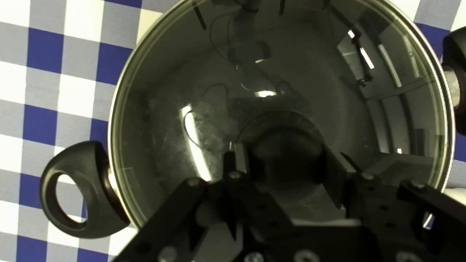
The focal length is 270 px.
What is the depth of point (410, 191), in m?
0.114
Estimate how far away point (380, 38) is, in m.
0.199
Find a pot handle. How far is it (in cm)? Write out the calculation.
Location: (80, 162)
Edges: (64, 150), (93, 237)
Span in pixels = sqrt((93 - 64)^2 + (237 - 150)^2) = 92 px
Real span: about 7.6 cm
Distance = focal length * real span / span in pixels = 270 * 7.6 / 92 = 22.3 cm
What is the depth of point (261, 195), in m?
0.104
